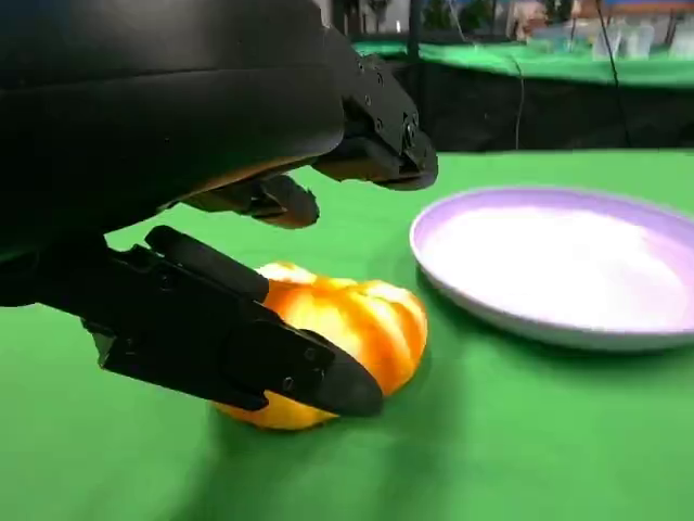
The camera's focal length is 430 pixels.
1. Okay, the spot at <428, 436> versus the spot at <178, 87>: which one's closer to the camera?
the spot at <178, 87>
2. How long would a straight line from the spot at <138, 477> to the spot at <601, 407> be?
19 centimetres
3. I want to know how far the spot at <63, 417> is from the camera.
19 centimetres
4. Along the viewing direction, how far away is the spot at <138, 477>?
16 centimetres
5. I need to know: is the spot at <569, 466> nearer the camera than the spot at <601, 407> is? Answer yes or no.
yes
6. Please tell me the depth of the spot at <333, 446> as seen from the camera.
17 centimetres
